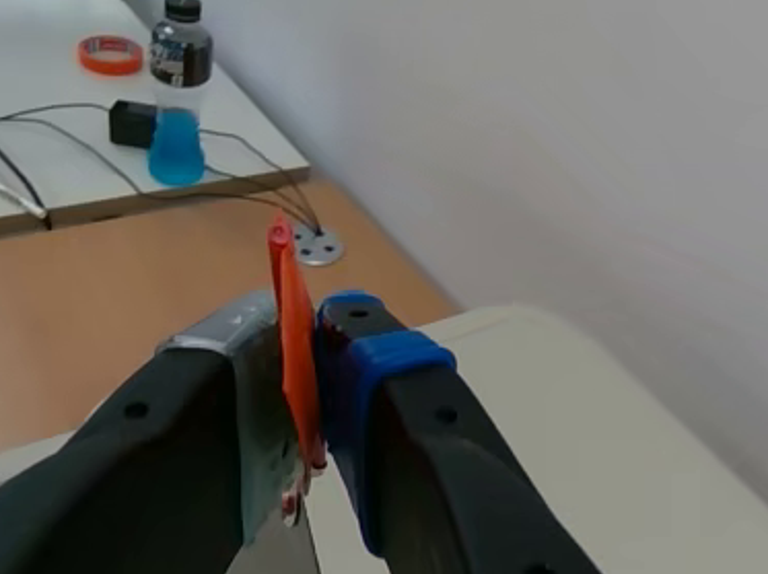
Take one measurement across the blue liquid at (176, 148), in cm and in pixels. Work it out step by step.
True size: about 8.9 cm
Edge pixels: (176, 110), (176, 184)
Apparent size = 184 - 110 = 74 px
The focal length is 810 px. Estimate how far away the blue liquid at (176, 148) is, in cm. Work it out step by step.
Distance = focal length * true size / apparent size = 810 * 8.9 / 74 = 97.4 cm
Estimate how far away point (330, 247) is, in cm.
97.2
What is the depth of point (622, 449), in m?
0.509
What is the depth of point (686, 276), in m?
0.672
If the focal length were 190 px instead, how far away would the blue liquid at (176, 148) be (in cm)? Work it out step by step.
Distance = focal length * true size / apparent size = 190 * 8.9 / 74 = 22.9 cm
